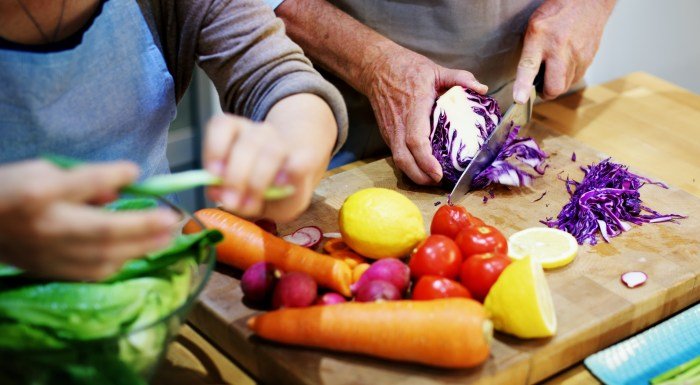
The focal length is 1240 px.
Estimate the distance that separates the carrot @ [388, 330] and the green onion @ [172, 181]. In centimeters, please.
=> About 25.1 centimetres
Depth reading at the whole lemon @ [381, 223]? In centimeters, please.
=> About 117.6 centimetres
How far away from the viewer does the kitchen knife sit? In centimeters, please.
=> About 141.5 centimetres
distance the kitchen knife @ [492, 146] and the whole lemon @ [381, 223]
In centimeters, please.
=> About 28.6 centimetres
